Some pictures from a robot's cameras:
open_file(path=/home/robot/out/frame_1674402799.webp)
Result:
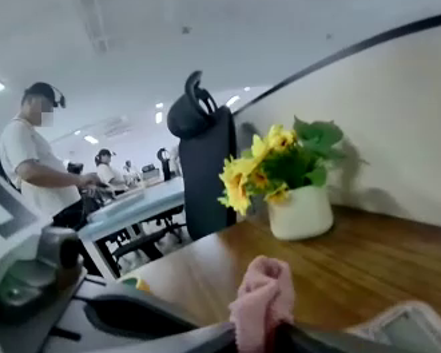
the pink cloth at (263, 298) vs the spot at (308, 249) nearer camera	the pink cloth at (263, 298)
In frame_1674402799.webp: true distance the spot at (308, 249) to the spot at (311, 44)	199.2 in
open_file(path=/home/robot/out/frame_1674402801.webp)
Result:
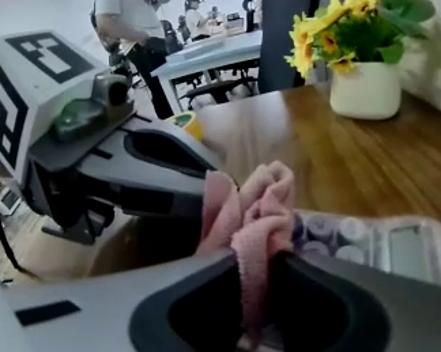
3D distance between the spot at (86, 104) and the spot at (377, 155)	10.3 in
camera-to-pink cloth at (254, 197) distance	4.9 in
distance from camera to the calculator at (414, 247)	3.4 in
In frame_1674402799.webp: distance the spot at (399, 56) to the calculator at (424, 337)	12.1 in
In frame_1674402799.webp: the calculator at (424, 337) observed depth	2.2 in
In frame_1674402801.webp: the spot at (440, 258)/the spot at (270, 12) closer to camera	the spot at (440, 258)
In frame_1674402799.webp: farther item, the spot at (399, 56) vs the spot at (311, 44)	the spot at (311, 44)
